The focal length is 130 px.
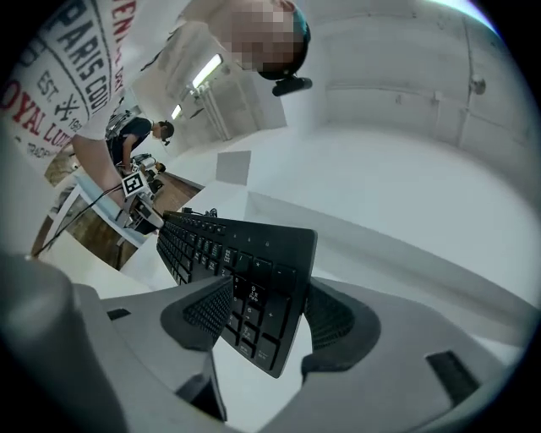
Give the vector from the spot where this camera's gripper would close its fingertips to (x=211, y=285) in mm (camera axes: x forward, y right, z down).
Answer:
(-19, -39, 3)

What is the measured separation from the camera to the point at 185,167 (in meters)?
1.857

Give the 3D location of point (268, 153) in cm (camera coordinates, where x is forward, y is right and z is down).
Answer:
(77.5, -1.5, -38.7)

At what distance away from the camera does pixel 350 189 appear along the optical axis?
51.8cm

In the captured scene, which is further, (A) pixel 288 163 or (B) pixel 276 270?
(A) pixel 288 163

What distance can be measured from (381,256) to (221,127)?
124.50 inches

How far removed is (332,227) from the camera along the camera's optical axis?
50.0 centimetres

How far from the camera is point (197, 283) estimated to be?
8.4cm

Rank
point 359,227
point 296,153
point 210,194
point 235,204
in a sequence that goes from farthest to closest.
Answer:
point 296,153
point 210,194
point 235,204
point 359,227

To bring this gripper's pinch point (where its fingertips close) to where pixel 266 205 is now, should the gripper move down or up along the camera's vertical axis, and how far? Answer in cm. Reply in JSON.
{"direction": "up", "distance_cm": 9.8}

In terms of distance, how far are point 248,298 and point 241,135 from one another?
2958 millimetres

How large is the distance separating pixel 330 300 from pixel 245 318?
3.33 inches

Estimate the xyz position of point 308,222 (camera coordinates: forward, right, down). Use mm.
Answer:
(585, 180, 43)

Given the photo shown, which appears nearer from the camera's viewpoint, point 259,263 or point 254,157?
point 259,263

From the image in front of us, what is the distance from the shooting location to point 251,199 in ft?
2.527

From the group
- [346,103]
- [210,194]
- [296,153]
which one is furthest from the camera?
[346,103]

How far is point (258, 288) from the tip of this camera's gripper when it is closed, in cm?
1.4

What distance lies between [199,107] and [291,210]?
382.7 cm

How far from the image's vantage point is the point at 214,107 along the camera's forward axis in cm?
201.3

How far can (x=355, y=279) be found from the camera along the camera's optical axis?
41.5 centimetres

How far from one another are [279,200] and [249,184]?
0.229 meters

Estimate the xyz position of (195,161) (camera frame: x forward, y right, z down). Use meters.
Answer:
(1.921, -1.289, -0.905)

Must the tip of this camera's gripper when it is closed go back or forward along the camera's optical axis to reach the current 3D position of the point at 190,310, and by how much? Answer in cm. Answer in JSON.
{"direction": "back", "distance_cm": 4.8}

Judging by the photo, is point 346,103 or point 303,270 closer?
point 303,270

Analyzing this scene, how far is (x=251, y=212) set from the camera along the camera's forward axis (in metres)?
0.805

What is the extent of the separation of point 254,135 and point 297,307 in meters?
1.194

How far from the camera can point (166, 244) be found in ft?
0.729
